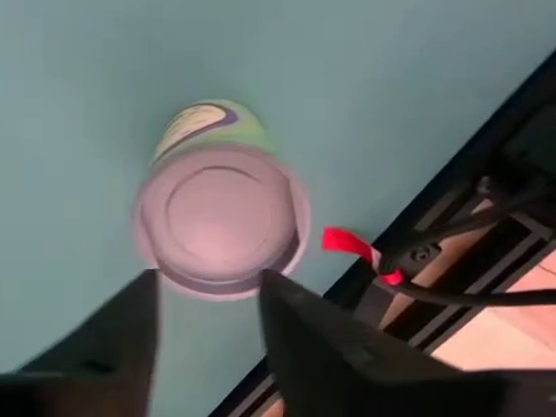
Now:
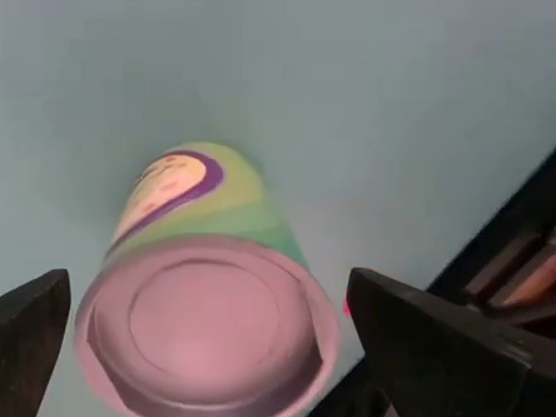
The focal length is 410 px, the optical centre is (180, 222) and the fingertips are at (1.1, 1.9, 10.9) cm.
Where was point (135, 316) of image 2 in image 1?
[171, 211]
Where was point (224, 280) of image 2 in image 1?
[233, 182]
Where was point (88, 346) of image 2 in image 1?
[140, 231]
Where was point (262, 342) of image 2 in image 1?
[259, 232]
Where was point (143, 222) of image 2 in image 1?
[180, 141]
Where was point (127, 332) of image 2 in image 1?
[165, 224]
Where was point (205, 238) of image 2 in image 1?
[224, 146]
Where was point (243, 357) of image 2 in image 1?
[245, 243]
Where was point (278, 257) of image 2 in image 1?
[273, 161]
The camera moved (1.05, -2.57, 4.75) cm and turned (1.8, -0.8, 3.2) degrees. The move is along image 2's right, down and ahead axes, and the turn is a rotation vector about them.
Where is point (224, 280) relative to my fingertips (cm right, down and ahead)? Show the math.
Same point in image 1: (233, 182)
Lens distortion: small
Corrected for the turn = (233, 182) rotated by (-1.8, 0.8, -3.2) degrees = (237, 192)
Disparity in y = 192 - 280 = -88 px
Pixels from centre = 192 - 222 = -30 px
Depth = (focal length · move down - pixels from centre · move ahead) / disparity = (410 · (-2.57) - (-30) · 4.75) / (-88) = (-1053.7 - (-142.5)) / (-88) = -911.2 / (-88) = 10.4 cm
Right of the camera = (x - centre x) · depth / focal length = (224 - 180) · 10.4 / 410 = 1.1 cm
Down from the camera = (y - centre y) · depth / focal length = (280 - 222) · 10.4 / 410 = 1.5 cm
From the fingertips = (right, down, depth) - fingertips = (1.1, 1.5, 10.4) - (1.1, 1.9, 10.9) = (0.0, -0.4, -0.5) cm
Between the fingers? yes
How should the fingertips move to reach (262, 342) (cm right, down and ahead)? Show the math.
Same point in image 1: (259, 232)
Lens distortion: small
Corrected for the turn = (259, 232) rotated by (-1.8, 0.8, -3.2) degrees = (266, 240)
Disparity in y = 240 - 342 = -102 px
Pixels from centre = 240 - 222 = 18 px
Depth = (focal length · move down - pixels from centre · move ahead) / disparity = (410 · (-2.57) - 18 · 4.75) / (-102) = (-1053.7 - 85.5) / (-102) = -1139.2 / (-102) = 11.2 cm
Right of the camera = (x - centre x) · depth / focal length = (262 - 180) · 11.2 / 410 = 2.2 cm
Down from the camera = (y - centre y) · depth / focal length = (342 - 222) · 11.2 / 410 = 3.3 cm
From the fingertips = (right, down, depth) - fingertips = (2.2, 3.3, 11.2) - (1.1, 1.9, 10.9) = (1.1, 1.4, 0.3) cm
Between the fingers? maybe
